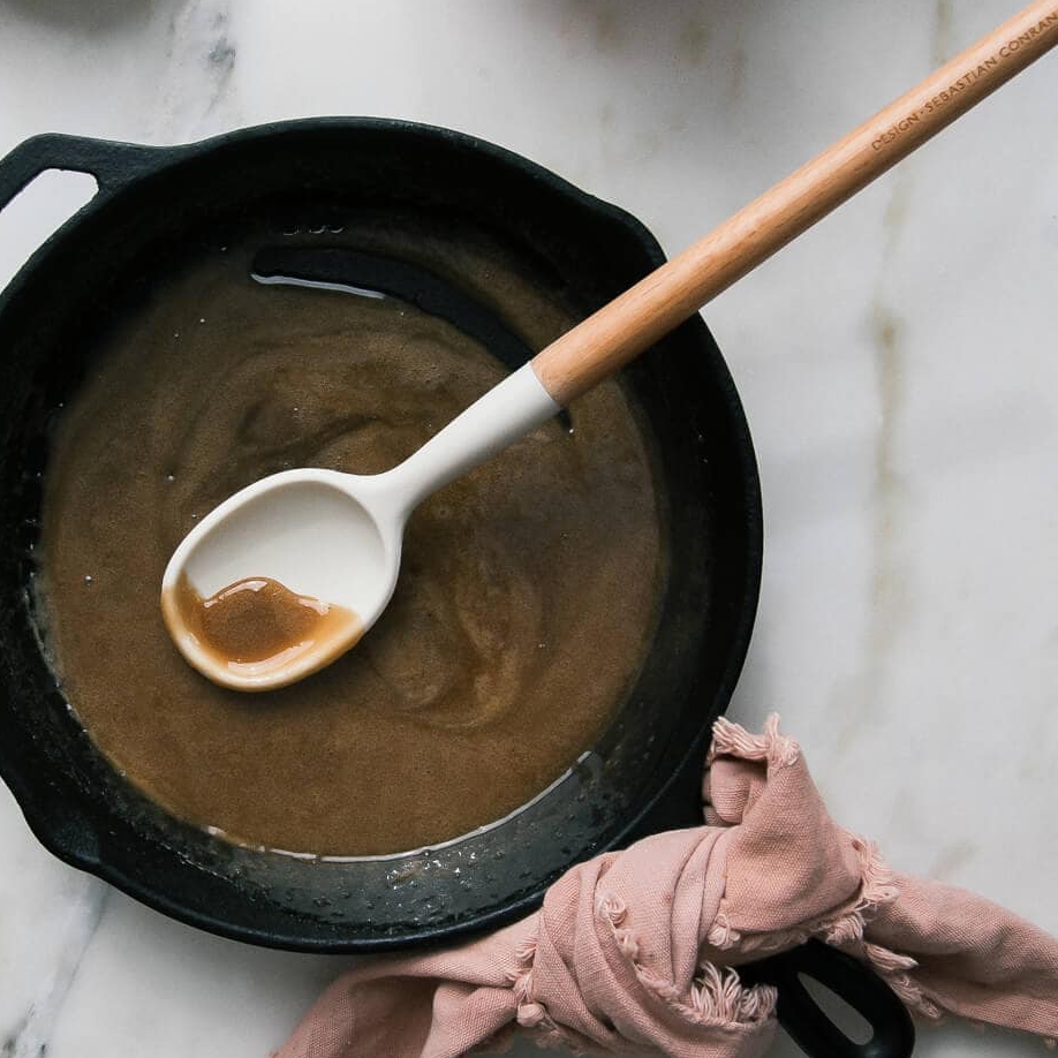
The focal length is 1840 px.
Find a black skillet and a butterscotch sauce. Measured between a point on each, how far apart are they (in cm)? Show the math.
Black skillet: at (319, 228), depth ≈ 61.9 cm
Butterscotch sauce: at (468, 573), depth ≈ 60.3 cm
Offset across the image ≈ 12.4 cm
Depth offset = 61.9 - 60.3 = 1.6 cm
Total distance = sqrt(offset across the image^2 + depth offset^2) = sqrt(12.4^2 + 1.6^2) = 12.5 cm
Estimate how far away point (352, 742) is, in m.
0.601
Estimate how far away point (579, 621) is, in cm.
60.1
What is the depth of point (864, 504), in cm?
60.8
